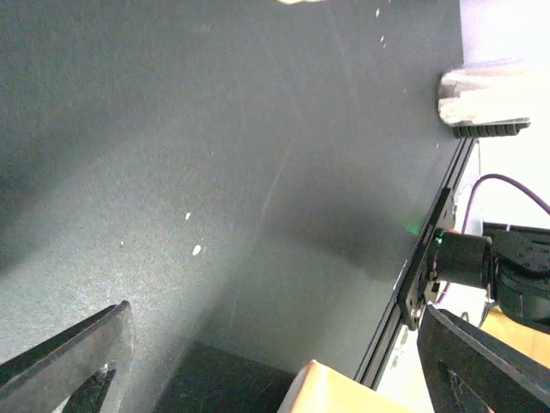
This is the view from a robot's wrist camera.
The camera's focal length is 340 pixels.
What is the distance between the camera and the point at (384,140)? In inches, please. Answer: 12 in
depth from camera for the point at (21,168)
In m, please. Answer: 0.11 m
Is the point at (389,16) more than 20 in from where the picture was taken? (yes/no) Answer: No
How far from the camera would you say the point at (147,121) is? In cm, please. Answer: 14 cm
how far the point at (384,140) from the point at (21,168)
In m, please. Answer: 0.28 m
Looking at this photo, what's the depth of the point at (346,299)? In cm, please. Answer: 28 cm
